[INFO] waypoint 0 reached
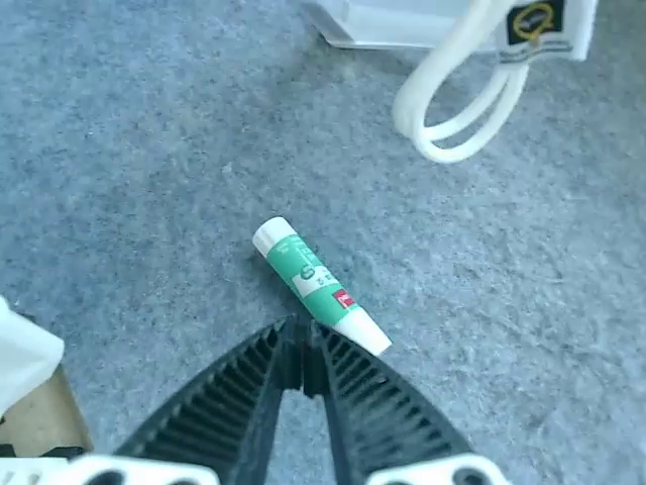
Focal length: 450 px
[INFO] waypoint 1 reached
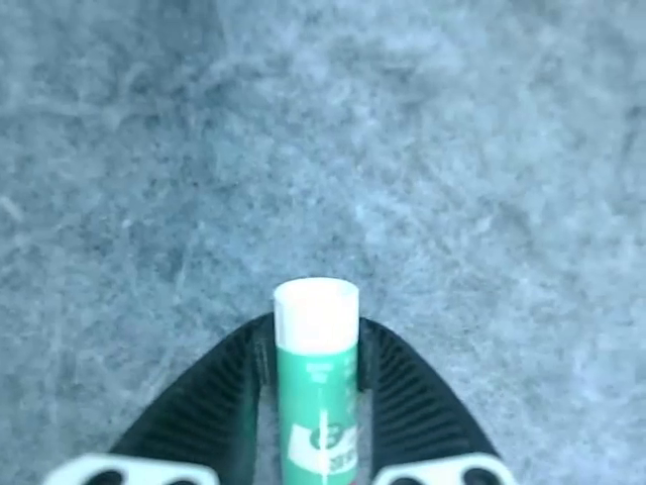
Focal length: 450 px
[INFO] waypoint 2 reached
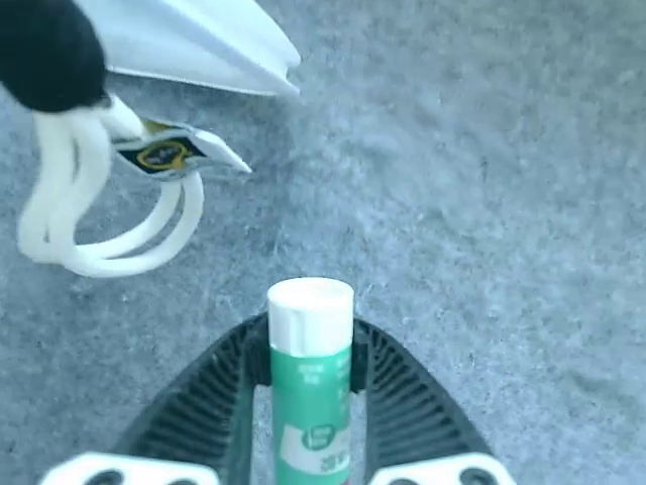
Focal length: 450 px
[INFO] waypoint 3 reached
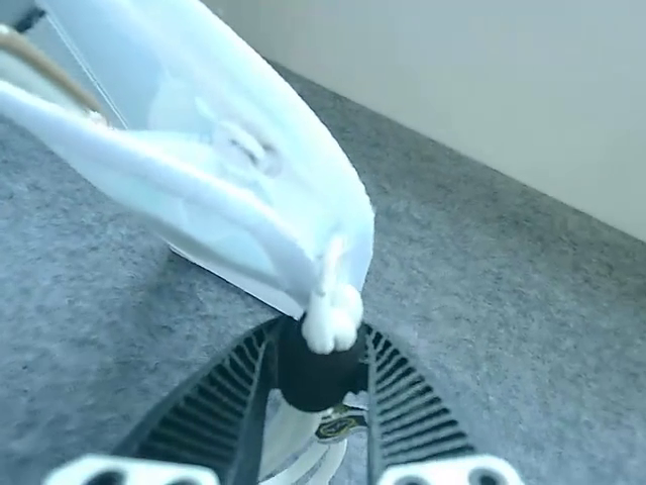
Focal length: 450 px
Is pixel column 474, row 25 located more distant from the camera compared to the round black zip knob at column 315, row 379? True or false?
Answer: True.
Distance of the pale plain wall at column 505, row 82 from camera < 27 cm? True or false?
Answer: False.
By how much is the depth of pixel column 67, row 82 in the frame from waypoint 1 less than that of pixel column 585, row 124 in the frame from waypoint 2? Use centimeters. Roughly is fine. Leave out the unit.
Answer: 13
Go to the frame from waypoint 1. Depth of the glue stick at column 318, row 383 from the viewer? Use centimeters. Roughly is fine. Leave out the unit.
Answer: 11
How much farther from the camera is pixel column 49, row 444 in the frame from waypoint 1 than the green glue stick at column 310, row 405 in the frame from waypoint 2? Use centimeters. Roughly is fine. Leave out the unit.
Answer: 3
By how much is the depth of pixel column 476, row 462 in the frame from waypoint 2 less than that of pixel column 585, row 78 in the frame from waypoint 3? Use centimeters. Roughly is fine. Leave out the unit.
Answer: 32
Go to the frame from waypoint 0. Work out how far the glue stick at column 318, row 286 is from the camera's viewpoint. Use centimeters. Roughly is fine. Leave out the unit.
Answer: 21
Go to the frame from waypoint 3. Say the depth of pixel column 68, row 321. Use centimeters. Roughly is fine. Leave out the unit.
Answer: 24
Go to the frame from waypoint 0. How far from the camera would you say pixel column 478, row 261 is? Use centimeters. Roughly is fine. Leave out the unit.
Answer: 24
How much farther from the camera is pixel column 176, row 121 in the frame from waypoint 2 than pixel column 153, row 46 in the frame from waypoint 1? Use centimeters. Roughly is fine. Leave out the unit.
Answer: 12
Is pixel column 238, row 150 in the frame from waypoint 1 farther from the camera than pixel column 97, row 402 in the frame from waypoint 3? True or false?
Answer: False.
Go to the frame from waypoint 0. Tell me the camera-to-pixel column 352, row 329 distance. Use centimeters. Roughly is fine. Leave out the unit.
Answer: 20
